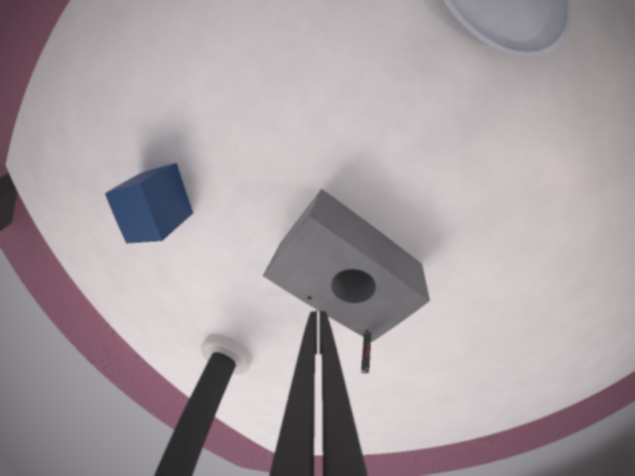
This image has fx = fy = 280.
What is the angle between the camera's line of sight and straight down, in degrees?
32
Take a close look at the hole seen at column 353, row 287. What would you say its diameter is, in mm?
39
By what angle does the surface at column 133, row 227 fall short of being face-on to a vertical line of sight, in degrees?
0
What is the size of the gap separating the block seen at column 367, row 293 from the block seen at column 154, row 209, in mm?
106
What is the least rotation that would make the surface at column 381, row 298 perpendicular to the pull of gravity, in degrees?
0
